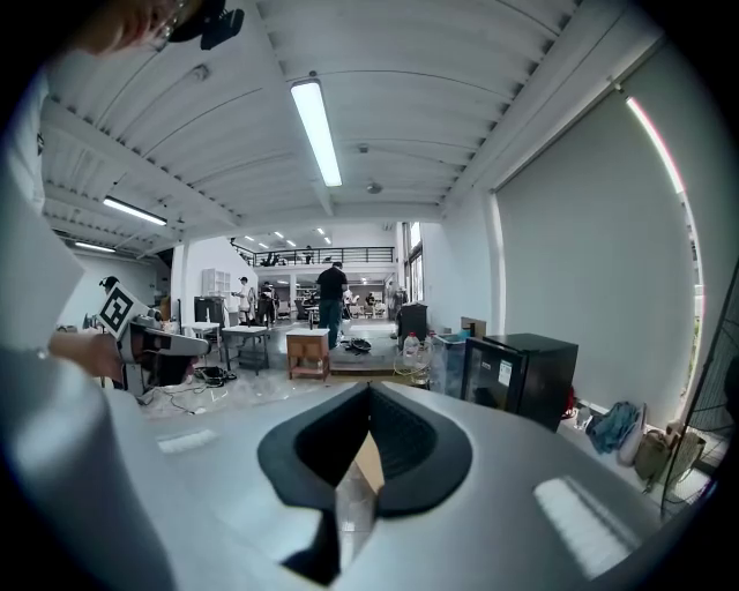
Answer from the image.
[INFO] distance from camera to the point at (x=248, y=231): 114.0 in.
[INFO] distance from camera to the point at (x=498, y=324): 67.4 in.
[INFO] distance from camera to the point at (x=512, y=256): 62.2 in.
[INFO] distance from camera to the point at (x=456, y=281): 100.8 in.
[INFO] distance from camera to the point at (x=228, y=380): 87.5 in.
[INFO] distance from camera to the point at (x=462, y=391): 35.4 in.
